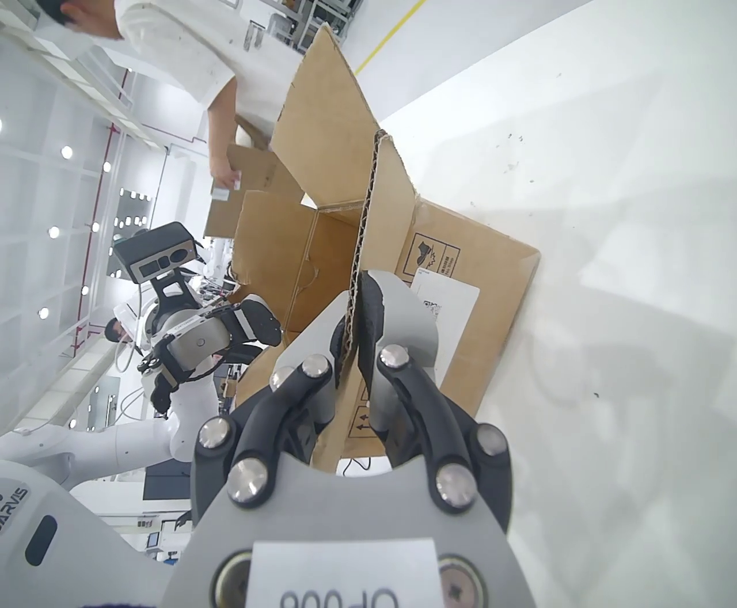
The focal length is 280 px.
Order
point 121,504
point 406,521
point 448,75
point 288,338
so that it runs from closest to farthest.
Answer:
point 406,521, point 288,338, point 448,75, point 121,504

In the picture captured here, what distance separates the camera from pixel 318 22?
163.81 inches

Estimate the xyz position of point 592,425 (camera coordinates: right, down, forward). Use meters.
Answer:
(0.187, 0.106, 0.206)

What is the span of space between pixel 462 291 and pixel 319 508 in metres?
0.202

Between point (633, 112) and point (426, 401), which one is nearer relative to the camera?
point (426, 401)

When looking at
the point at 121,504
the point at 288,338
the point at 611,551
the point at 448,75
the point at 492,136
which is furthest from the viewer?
the point at 121,504

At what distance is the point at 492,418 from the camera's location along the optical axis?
0.937 feet

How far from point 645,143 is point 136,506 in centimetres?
779.3

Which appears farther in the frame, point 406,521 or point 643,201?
point 643,201

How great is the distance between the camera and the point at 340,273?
0.461 m

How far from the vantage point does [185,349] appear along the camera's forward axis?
0.898ft

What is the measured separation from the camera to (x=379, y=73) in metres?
2.472

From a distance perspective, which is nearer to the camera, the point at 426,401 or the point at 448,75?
the point at 426,401

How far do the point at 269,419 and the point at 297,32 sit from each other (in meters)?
6.173

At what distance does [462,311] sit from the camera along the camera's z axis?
234 mm

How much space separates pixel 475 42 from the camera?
4.450 ft

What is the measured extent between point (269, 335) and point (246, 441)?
22.9 centimetres

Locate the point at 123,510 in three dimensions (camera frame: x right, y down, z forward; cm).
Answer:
(-445.4, 413.4, 480.0)

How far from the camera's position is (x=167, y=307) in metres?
0.324

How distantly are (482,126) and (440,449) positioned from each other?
44.7 centimetres

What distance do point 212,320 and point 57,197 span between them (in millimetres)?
8537

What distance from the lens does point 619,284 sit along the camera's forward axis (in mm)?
209

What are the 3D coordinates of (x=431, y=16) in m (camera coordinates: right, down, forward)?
(0.512, -1.938, 1.808)
